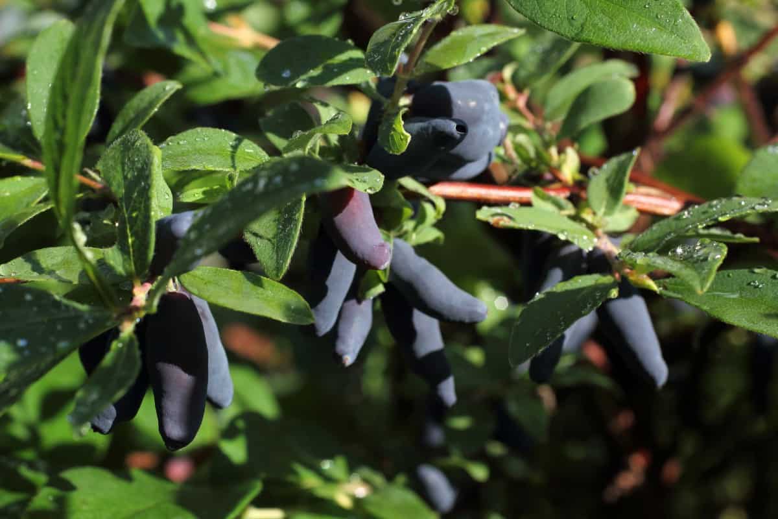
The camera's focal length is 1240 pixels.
Prompt: Looking at the picture, what's the actual width of the blue honeyberry fruit @ column 176, row 368? Answer in a sentence.
Response: The real-world width of the blue honeyberry fruit @ column 176, row 368 is close to 1.0 cm.

Prompt: The length of the blue honeyberry fruit @ column 176, row 368 is what? Answer in a sentence.
Response: A ruler laid along the blue honeyberry fruit @ column 176, row 368 would read about 2.5 cm.

Prompt: Find the distance between the blue honeyberry fruit @ column 176, row 368 and the narrow green leaf @ column 264, row 200. Answer in a sentence.
Response: In the real scene, the blue honeyberry fruit @ column 176, row 368 and the narrow green leaf @ column 264, row 200 are separated by 4.1 cm, point to point.

